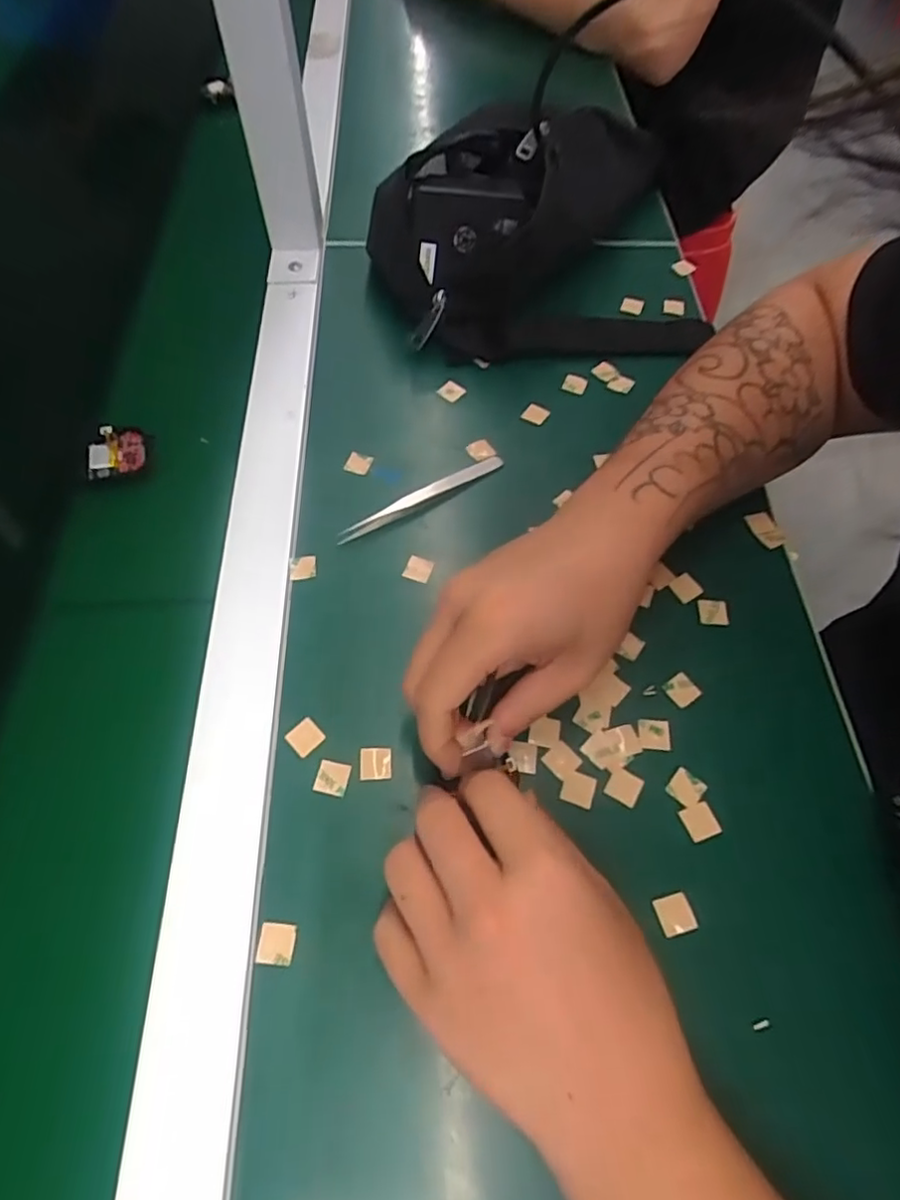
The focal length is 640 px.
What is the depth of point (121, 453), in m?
0.401
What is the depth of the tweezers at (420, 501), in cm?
39.6
